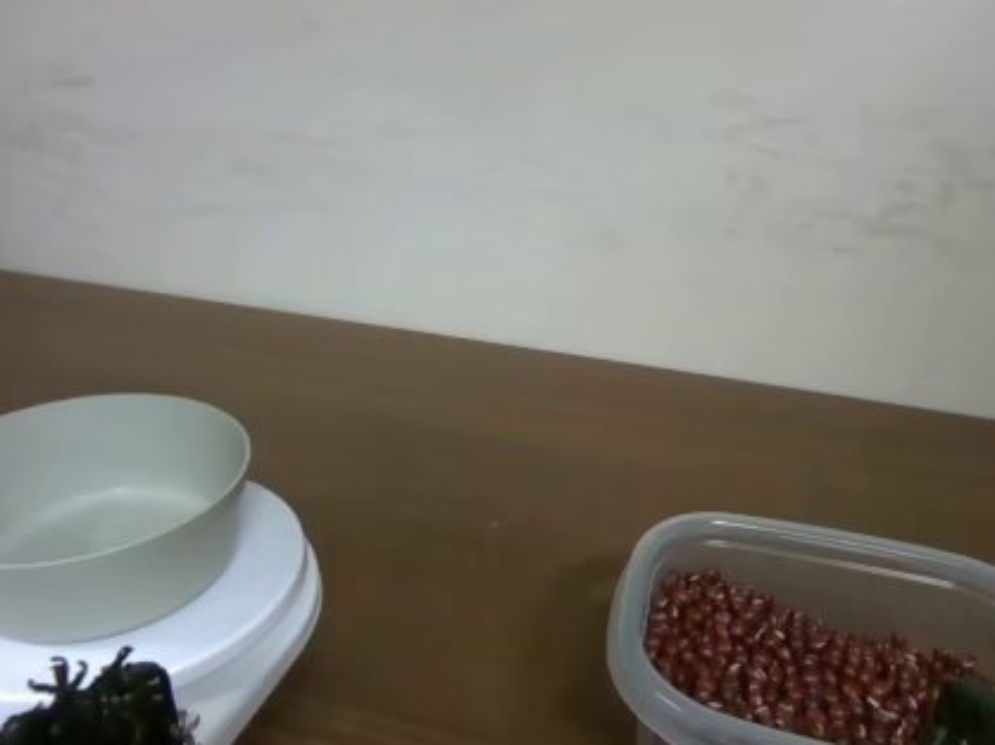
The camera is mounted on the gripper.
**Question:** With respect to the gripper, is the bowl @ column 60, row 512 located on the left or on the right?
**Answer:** left

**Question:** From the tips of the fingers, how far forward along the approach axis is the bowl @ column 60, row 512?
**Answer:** roughly 21.4 centimetres

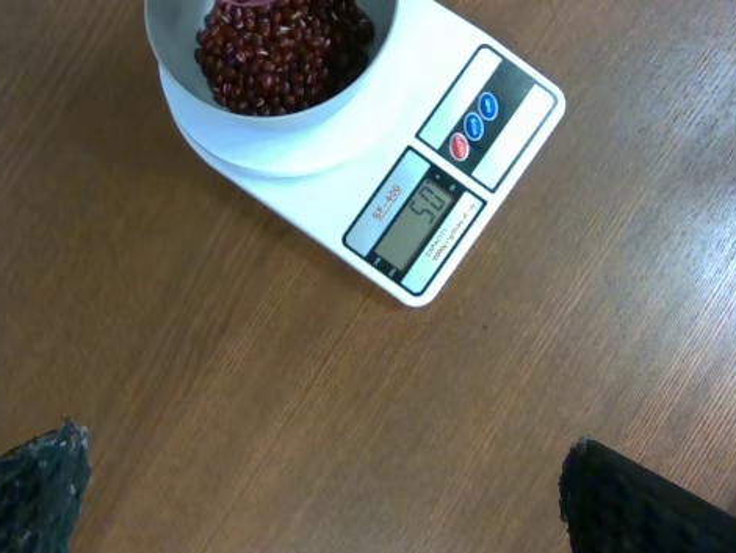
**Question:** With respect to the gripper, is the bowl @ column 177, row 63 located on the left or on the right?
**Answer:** left

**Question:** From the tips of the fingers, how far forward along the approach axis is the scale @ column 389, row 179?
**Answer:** roughly 21.5 centimetres

